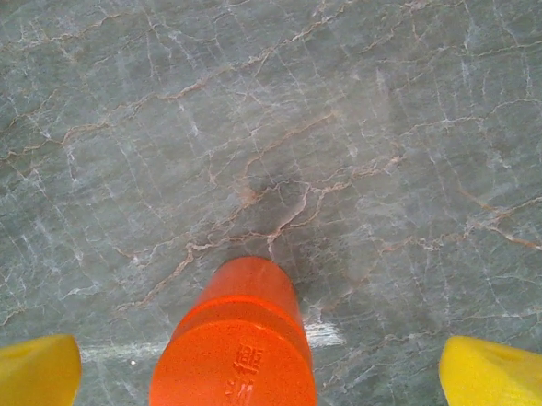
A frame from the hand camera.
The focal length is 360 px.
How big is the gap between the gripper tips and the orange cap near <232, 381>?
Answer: 1.7 cm in a straight line.
